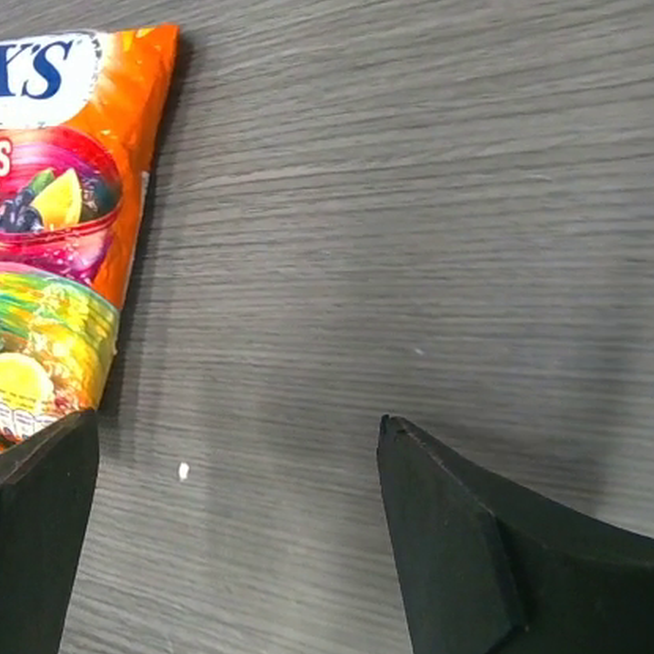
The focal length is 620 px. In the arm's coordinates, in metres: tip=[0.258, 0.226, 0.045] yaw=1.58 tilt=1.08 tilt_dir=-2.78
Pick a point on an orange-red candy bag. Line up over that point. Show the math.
Orange-red candy bag: pixel (16, 145)
Where the gripper would land: (289, 431)
Error right in the image ≈ -0.070 m
Error up in the image ≈ 0.086 m
Image right, in the arm's axes = (cos(yaw), sin(yaw)) = (cos(1.58), sin(1.58)) = (-0.009, 1.000)
Image up, in the arm's axes = (-sin(yaw), cos(yaw)) = (-1.000, -0.009)
Move = error right × image right + error up × image up = -0.070 × (-0.009, 1.000) + 0.086 × (-1.000, -0.009) = (-0.085, -0.071) m
Target = tip + move = (0.258, 0.226) + (-0.085, -0.071) = (0.173, 0.155) m
Distance to move = √((-0.085)² + (-0.071)²) = 0.111 m
Lined up already (within 0.02 m)? 0.111 ≥ 0.02, so no
